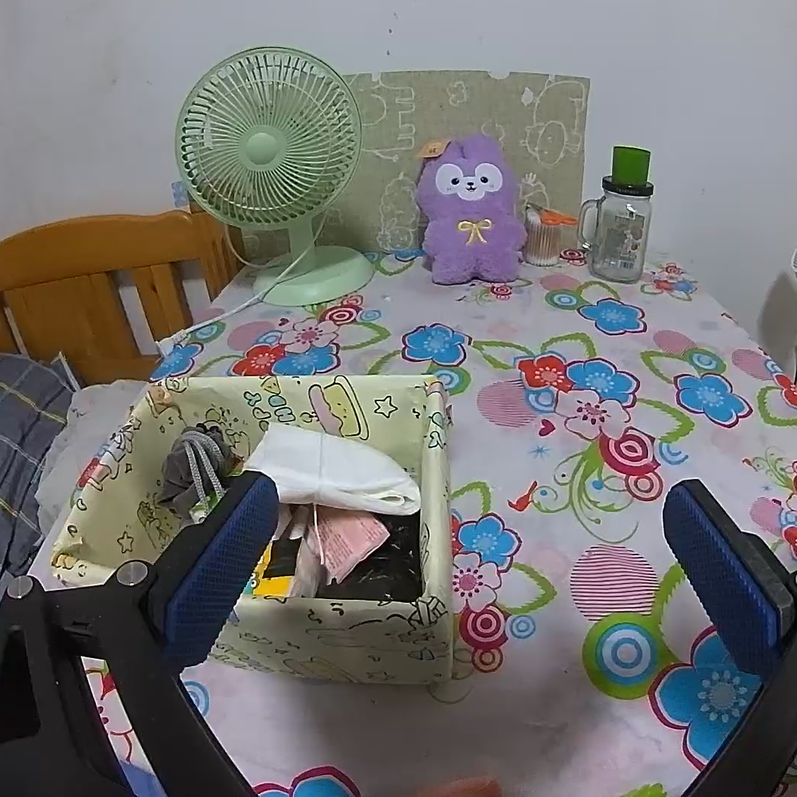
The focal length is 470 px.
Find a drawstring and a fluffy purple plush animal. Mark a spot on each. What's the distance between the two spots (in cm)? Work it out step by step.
Drawstring: at (196, 465), depth ≈ 22.3 cm
Fluffy purple plush animal: at (469, 208), depth ≈ 60.1 cm
Offset across the image ≈ 29.2 cm
Depth offset = 60.1 − 22.3 = 37.8 cm
Total distance = √(offset across the image² + depth offset²) = √(29.2² + 37.8²) = 47.8 cm
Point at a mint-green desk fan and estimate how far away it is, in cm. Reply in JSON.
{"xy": [271, 171], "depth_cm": 45.0}
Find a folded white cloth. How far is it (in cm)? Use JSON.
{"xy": [335, 469], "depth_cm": 23.6}
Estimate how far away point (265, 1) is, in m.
0.514
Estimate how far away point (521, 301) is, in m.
0.585
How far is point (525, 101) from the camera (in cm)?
63.8
